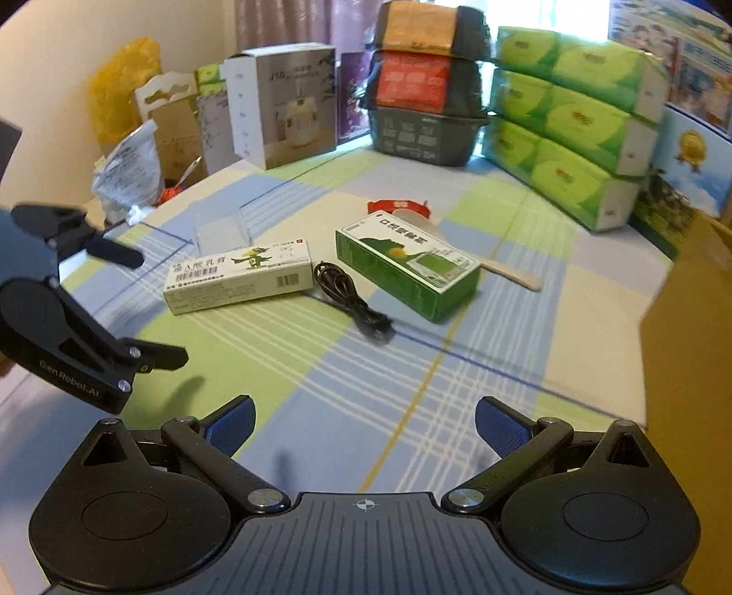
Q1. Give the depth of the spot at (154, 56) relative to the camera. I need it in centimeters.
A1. 91.0

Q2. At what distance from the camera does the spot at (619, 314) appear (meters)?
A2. 0.259

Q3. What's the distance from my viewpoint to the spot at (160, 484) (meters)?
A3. 0.054

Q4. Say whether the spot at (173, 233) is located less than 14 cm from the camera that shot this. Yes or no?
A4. no

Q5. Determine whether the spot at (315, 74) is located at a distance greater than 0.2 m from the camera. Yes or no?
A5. yes

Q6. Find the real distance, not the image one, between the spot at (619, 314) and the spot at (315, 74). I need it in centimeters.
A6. 49.0

